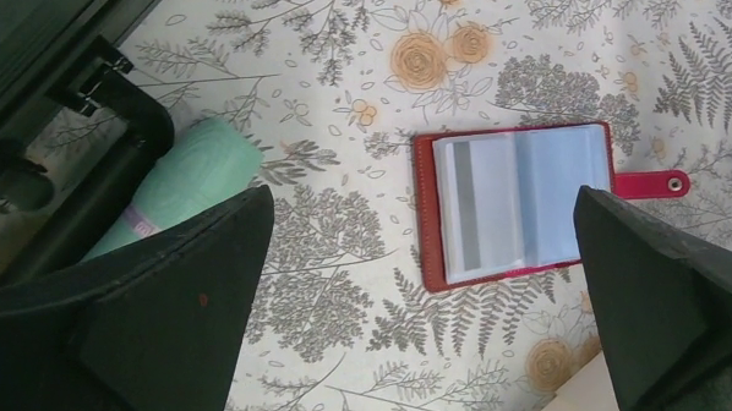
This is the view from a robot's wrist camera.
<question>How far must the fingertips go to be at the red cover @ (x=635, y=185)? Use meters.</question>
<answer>approx 0.299 meters</answer>
